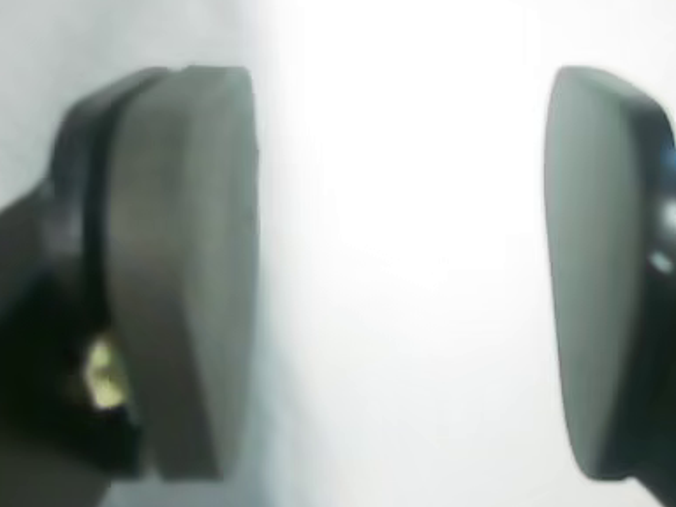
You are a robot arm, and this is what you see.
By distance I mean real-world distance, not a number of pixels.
Question: From pixel x=518, y=101, how far is pixel x=245, y=7?
Answer: 7.2 cm

Question: From pixel x=69, y=435, how far is pixel x=558, y=446?
Answer: 17.6 cm

Question: From pixel x=529, y=280, how far is pixel x=435, y=58?
Answer: 6.0 cm

Question: If I'm looking through this camera, how far away is pixel x=518, y=101?
Answer: 23.7 cm

Question: Along the camera's viewing axis, how much farther is pixel x=558, y=446 than pixel x=245, y=7?
Answer: 3.6 cm

Question: What is the distance between the camera and pixel x=435, y=58?
Answer: 22.7 cm

Question: depth from camera for pixel x=69, y=435
Answer: 9.2 cm

